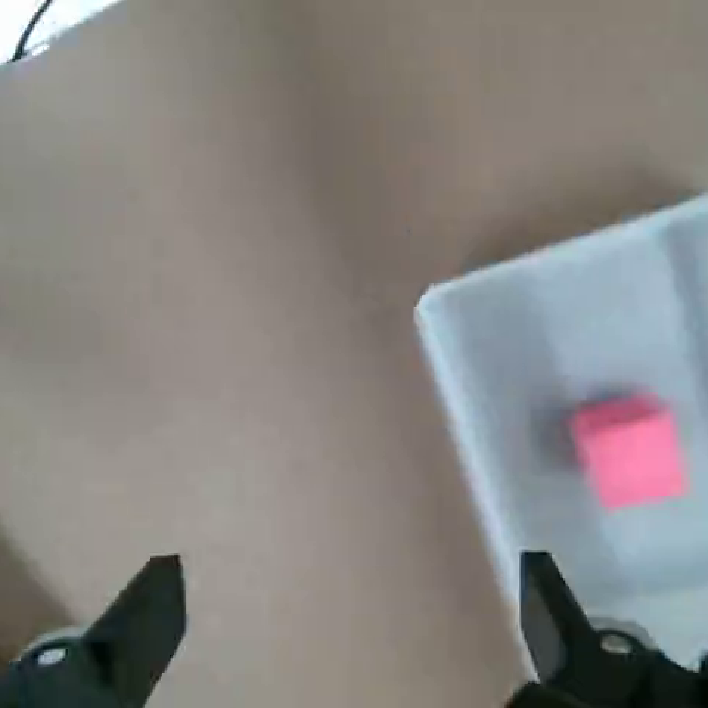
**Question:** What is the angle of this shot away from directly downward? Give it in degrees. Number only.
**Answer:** 15

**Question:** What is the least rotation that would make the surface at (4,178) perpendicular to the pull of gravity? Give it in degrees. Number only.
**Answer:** 0

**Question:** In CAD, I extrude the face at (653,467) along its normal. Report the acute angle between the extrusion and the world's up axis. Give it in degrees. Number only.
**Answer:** 3

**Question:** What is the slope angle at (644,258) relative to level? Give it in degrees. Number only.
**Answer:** 1

